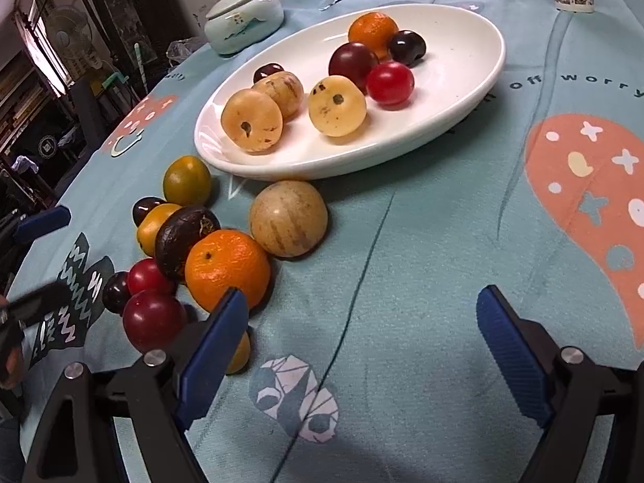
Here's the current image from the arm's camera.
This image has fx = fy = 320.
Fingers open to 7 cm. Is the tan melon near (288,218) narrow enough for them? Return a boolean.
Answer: true
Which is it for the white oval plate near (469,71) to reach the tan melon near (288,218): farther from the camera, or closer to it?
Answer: closer
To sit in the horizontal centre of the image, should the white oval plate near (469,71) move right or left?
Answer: left
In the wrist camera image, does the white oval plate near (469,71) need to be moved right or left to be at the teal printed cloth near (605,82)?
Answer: right
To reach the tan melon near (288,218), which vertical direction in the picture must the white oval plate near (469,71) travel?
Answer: down
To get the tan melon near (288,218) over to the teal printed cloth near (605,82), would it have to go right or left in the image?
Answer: right
